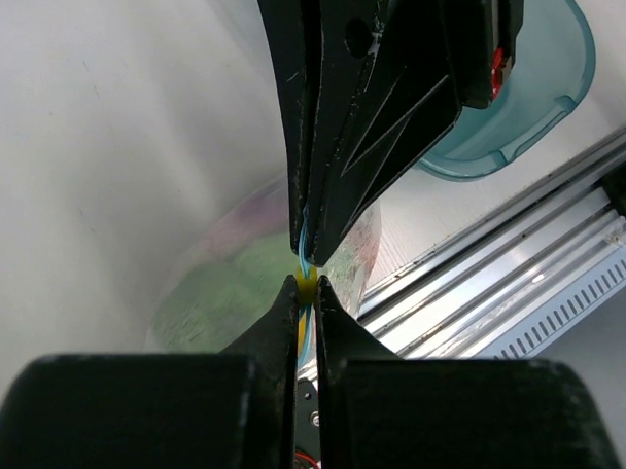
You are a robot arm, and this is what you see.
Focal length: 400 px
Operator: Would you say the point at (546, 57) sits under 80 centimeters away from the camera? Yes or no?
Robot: yes
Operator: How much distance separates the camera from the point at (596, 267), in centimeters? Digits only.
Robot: 45.4
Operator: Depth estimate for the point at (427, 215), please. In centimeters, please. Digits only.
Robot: 42.5
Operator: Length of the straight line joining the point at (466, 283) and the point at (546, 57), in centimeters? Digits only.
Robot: 24.9
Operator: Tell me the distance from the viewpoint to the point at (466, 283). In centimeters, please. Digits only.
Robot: 42.1
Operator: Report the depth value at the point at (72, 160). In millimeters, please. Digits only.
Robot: 380
